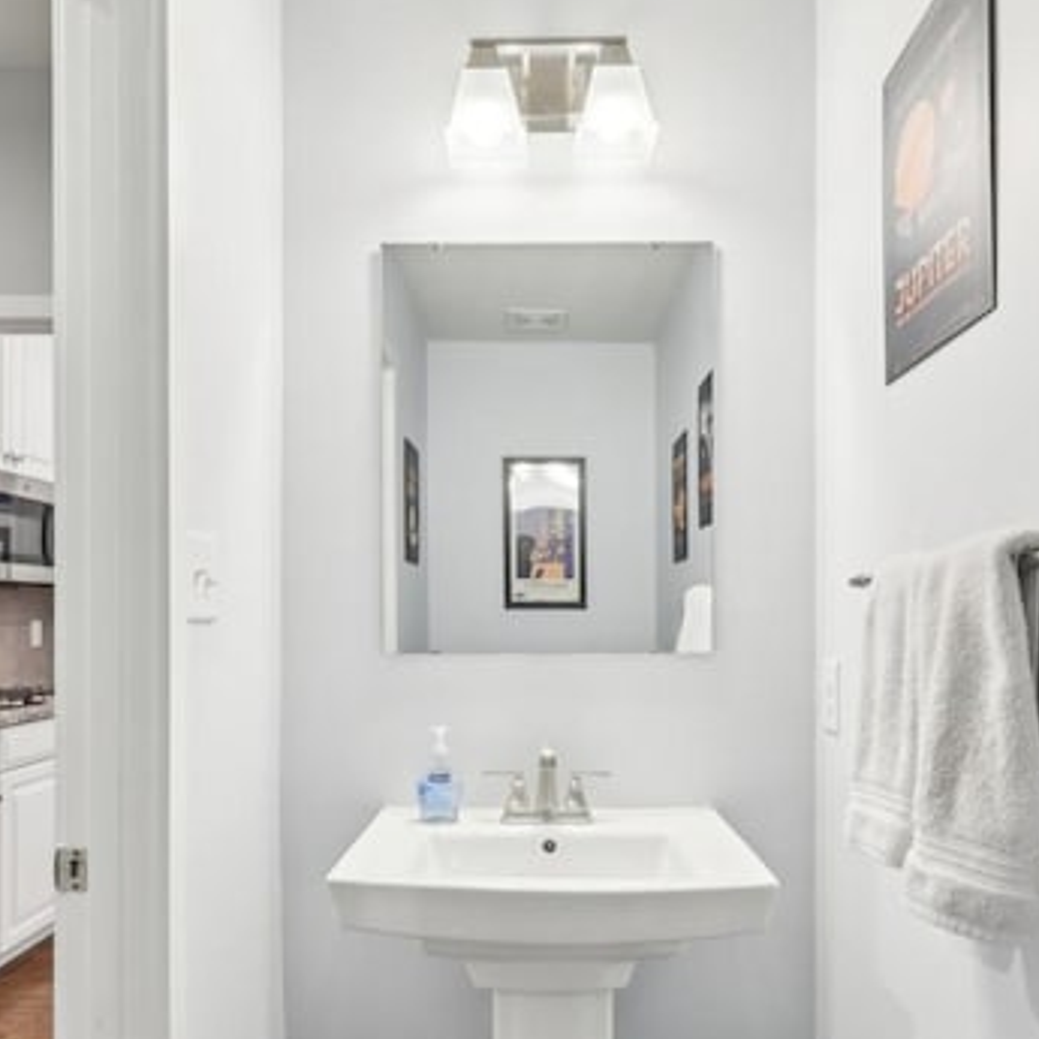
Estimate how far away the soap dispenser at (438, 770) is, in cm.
186.0
